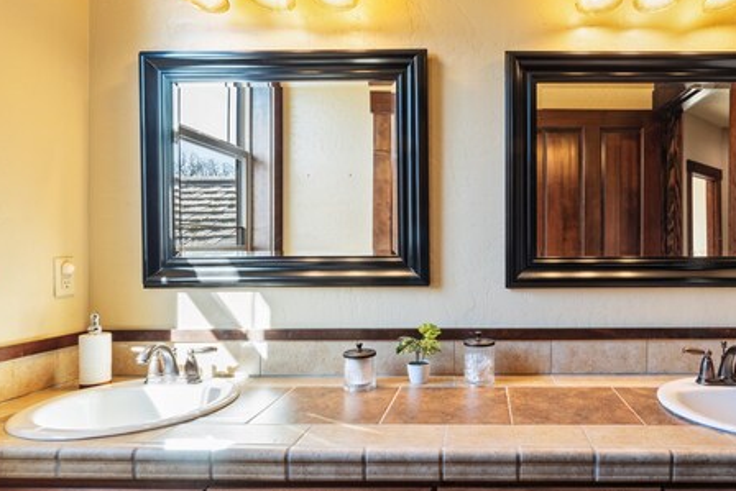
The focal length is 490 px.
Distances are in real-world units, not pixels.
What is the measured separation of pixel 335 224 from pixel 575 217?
2.47ft

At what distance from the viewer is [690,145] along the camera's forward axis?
4.59ft

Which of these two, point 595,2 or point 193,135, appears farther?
point 193,135

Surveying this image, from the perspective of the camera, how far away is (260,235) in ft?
5.22

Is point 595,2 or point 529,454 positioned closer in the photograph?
point 529,454

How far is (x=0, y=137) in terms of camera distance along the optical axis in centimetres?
141

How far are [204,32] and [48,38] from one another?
419mm

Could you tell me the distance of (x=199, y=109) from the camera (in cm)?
162

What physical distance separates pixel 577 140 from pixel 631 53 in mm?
319

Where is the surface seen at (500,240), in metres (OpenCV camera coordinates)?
(0.42, -0.02, 1.50)

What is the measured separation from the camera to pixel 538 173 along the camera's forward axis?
147 cm

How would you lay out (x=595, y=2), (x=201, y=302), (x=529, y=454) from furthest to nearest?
(x=201, y=302)
(x=595, y=2)
(x=529, y=454)

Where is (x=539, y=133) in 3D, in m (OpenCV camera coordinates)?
(0.54, -0.35, 1.47)

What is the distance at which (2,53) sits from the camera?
4.64ft

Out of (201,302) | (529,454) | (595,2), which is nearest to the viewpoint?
(529,454)

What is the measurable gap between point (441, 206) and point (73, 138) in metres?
1.15

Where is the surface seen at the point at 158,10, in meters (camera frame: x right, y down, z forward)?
(-0.65, -0.75, 1.65)

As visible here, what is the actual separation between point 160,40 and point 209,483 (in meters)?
1.33

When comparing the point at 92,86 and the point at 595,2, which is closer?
the point at 595,2

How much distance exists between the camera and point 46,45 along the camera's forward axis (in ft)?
5.05

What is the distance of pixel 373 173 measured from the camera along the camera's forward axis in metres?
1.54

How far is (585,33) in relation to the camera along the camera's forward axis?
1.47 metres

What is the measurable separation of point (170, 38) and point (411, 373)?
1.30 meters
